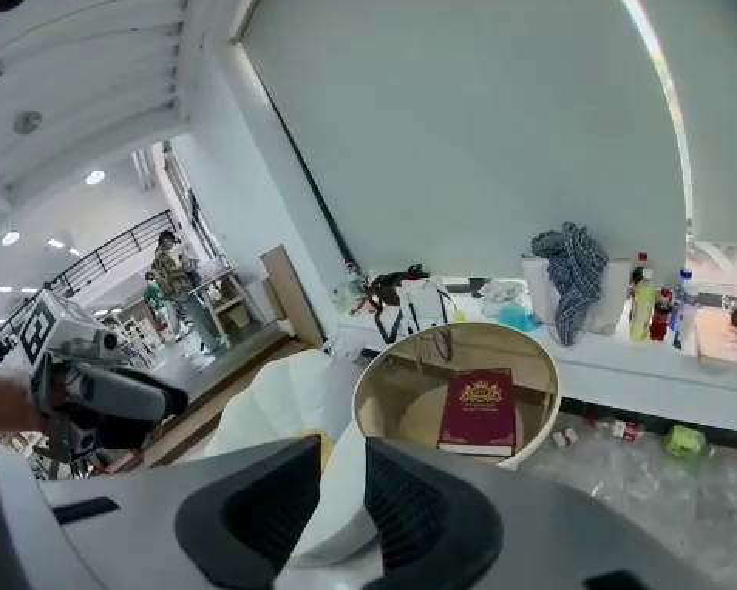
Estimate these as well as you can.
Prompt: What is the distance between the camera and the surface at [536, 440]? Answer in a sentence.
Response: I'd estimate 37.5 centimetres.

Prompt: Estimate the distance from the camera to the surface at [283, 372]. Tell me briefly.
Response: 106.6 centimetres from the camera.

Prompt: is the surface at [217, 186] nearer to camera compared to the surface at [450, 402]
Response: No.

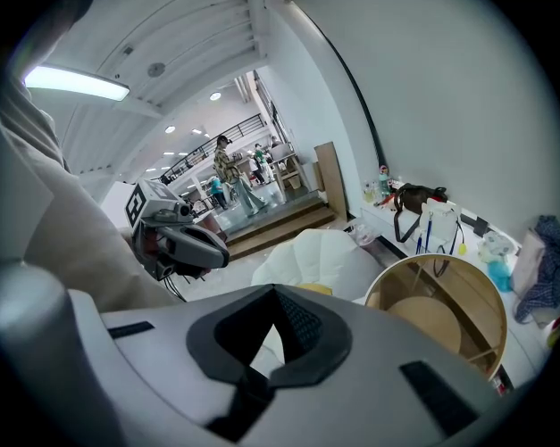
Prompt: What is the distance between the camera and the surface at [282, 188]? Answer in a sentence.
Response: I'd estimate 237.7 centimetres.

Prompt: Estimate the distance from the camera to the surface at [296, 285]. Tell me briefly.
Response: 95.8 centimetres from the camera.

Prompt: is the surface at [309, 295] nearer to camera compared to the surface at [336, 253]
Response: Yes.

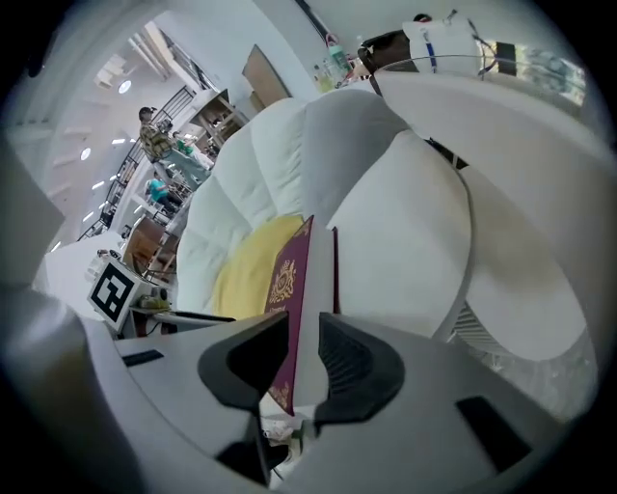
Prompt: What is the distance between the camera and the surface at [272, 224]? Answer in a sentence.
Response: I'd estimate 46.3 centimetres.

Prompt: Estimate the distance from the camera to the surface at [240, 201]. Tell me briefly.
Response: 51.2 centimetres from the camera.

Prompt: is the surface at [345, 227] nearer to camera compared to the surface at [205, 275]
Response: Yes.

